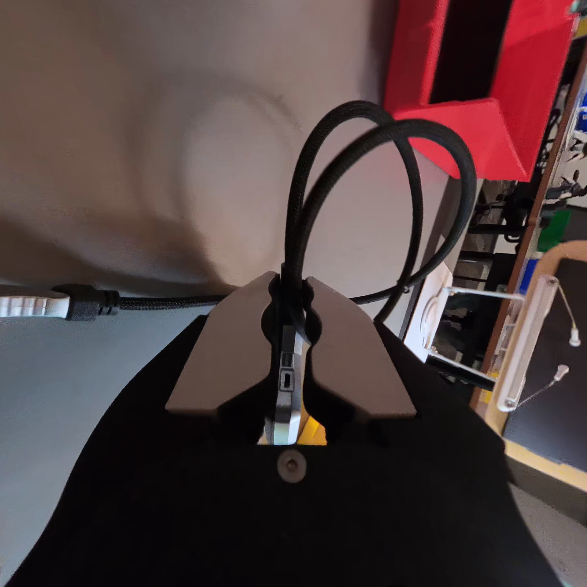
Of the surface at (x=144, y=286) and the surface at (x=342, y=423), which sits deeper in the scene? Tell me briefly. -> The surface at (x=144, y=286) is farther.
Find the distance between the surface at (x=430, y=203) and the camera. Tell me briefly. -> The surface at (x=430, y=203) sits about 0.403 m away.
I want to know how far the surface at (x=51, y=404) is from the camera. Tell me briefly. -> 0.134 m, roughly.
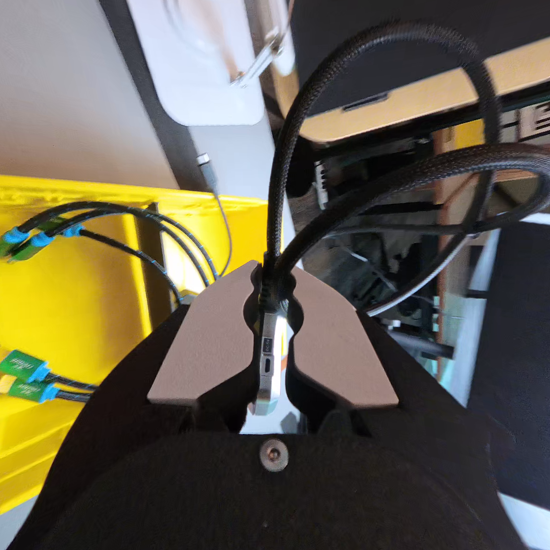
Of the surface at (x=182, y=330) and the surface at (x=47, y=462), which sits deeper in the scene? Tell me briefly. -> The surface at (x=47, y=462) is farther.
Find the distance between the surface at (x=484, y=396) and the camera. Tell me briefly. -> The surface at (x=484, y=396) sits about 0.153 m away.
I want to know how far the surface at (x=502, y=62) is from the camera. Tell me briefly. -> 0.180 m, roughly.
